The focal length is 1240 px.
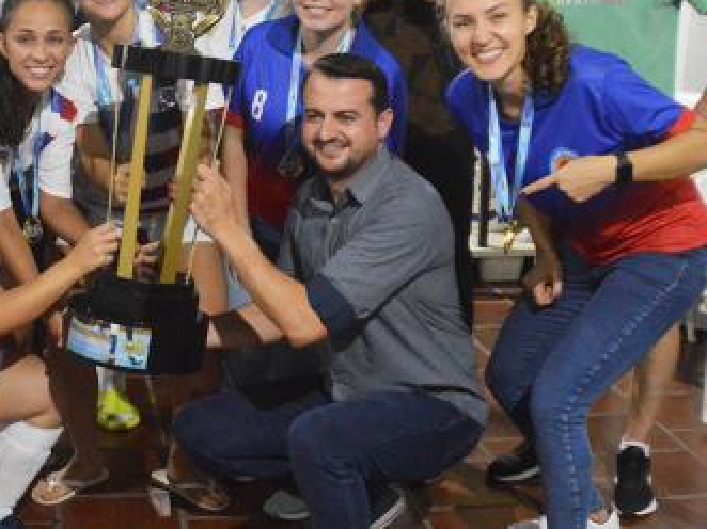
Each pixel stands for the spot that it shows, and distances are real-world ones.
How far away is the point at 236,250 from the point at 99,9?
2.58 ft

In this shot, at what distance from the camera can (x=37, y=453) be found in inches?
111

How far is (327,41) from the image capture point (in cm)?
287

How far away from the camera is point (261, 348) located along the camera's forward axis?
3.05 m

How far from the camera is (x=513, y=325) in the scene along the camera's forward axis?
2.96m

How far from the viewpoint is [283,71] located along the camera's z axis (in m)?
2.91

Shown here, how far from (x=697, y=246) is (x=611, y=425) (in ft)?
4.35

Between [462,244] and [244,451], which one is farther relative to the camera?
[462,244]

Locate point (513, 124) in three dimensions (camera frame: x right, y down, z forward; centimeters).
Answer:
(34, -31, 272)

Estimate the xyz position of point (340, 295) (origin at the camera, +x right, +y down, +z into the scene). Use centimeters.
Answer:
(-3, 6, 256)

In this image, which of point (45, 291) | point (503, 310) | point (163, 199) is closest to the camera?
point (45, 291)

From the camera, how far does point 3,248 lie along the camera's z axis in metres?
2.80

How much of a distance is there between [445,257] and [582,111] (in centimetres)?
42

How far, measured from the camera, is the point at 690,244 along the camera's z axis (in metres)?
2.75

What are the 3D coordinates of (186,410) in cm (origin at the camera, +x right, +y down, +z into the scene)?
(-39, 34, 291)

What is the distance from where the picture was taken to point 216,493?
3.21 m

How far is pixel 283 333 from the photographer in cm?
261

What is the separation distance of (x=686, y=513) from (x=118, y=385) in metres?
1.62

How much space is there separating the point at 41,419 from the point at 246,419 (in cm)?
47

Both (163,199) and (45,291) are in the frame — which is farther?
(163,199)

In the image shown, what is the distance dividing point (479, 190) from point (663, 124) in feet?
8.47

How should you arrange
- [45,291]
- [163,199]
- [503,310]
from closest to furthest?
[45,291]
[163,199]
[503,310]

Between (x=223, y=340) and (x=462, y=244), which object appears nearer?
(x=223, y=340)
